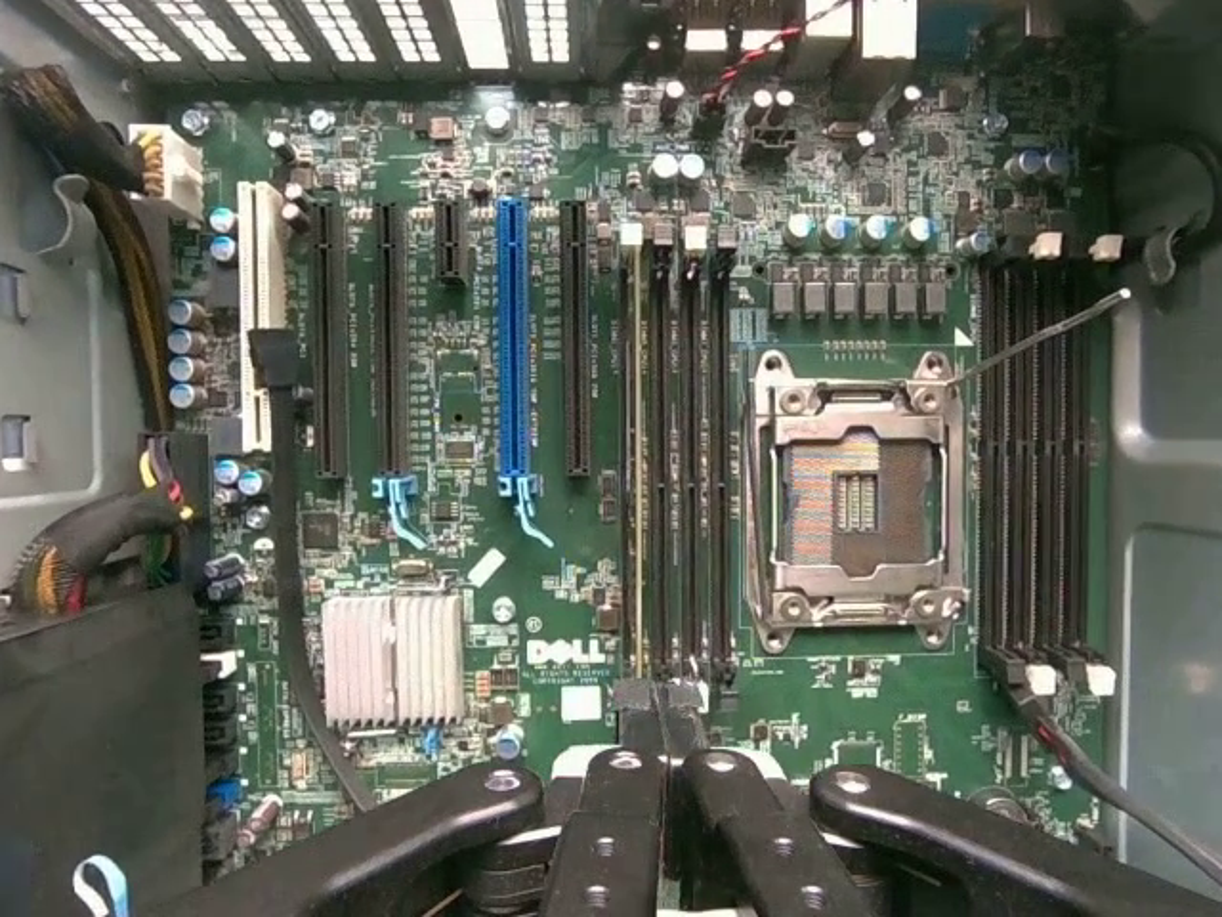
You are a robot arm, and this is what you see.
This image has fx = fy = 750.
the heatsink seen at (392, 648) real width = 4 centimeters
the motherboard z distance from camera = 25 centimeters
